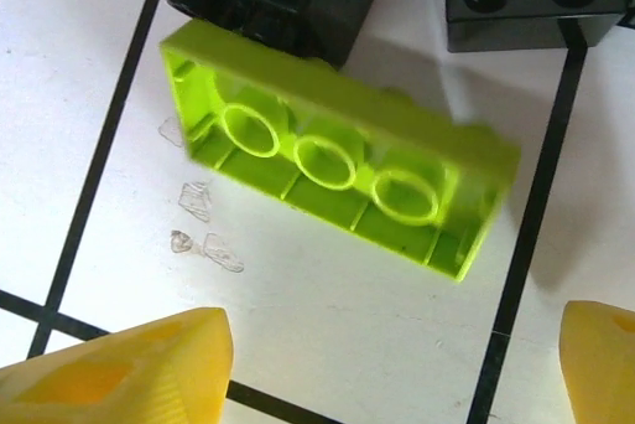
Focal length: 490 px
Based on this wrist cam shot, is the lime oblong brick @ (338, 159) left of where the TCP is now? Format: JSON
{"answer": true}
